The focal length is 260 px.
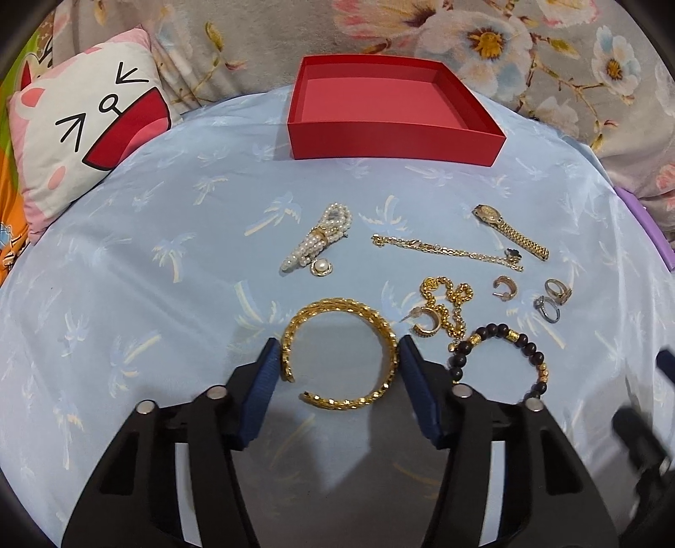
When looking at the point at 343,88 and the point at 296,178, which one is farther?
the point at 343,88

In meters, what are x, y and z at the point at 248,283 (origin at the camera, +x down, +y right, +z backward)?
(0.006, -0.055, -0.154)

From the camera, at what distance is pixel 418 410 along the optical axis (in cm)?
8.2

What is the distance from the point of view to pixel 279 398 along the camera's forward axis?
11.1 centimetres

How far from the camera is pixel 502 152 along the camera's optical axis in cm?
27.5

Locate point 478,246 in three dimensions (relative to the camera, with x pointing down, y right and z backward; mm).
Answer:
(-20, 107, -176)

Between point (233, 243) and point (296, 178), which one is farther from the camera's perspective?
point (296, 178)

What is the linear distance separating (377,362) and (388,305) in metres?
0.035

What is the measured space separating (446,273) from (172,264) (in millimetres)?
193

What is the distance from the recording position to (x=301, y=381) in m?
0.117

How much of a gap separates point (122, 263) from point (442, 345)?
0.244 meters

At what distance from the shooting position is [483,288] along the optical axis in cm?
15.2

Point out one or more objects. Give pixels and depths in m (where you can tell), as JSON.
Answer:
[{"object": "watch", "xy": [508, 229], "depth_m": 0.187}, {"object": "gold bangle", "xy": [339, 352]}, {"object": "red box", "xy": [392, 139], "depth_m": 0.232}, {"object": "dark bead bracelet", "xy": [501, 362]}, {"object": "pale blue cloth", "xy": [147, 274], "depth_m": 0.156}]

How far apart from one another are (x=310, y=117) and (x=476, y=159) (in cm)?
21.7

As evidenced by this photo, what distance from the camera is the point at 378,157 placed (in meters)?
0.256

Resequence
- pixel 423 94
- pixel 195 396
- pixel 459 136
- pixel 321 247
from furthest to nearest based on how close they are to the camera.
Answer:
1. pixel 423 94
2. pixel 459 136
3. pixel 321 247
4. pixel 195 396

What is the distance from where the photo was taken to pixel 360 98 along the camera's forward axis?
1.045 feet

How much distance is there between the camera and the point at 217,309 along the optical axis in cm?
14.1
